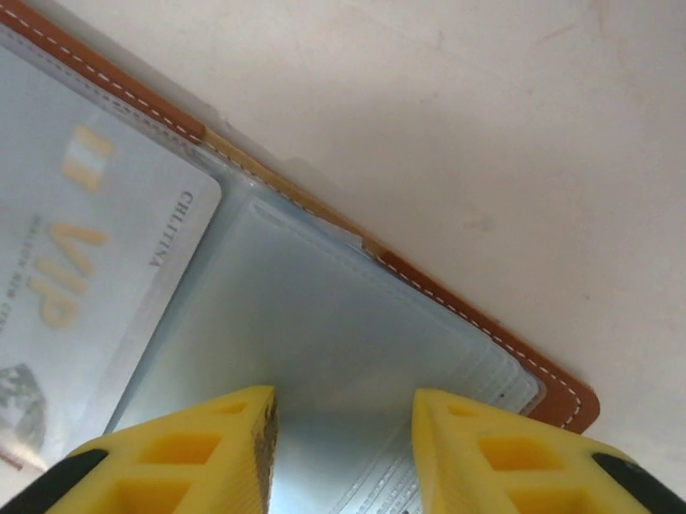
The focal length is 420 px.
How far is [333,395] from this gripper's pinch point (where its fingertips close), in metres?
0.004

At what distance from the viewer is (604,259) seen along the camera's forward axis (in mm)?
85

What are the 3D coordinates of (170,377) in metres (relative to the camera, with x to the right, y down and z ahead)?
(-0.040, 0.028, 0.098)

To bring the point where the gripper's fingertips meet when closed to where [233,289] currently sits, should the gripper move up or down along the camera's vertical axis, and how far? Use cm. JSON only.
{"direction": "up", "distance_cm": 2.7}

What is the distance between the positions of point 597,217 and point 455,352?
1.56 inches

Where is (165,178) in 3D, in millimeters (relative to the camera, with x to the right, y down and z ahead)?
(-37, -17, 89)

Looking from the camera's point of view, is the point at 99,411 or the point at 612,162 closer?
the point at 612,162

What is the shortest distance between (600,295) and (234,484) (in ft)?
0.259

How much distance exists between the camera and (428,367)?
3.64 inches

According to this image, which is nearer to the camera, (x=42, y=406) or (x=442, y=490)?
(x=442, y=490)

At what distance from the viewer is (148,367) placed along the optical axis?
0.099 metres

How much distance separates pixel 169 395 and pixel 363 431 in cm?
4.6

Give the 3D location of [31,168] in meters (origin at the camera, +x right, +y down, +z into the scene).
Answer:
(-0.068, -0.020, 0.092)

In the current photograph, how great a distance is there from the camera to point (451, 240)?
88 mm

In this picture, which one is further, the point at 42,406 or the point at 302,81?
the point at 42,406

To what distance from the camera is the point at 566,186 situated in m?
0.083

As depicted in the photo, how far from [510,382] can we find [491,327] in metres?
0.013

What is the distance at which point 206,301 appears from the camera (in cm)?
9.3

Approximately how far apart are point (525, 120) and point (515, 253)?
1.03 inches

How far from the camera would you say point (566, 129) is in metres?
0.080

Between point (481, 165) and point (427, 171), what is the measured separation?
11 millimetres

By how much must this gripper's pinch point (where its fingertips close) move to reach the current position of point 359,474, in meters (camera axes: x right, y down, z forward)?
(0.003, 0.018, 0.005)

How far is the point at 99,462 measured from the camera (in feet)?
0.201

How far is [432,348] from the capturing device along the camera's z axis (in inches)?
3.60

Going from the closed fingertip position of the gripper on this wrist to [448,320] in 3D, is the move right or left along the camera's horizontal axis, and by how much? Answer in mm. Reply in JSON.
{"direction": "right", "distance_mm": 22}
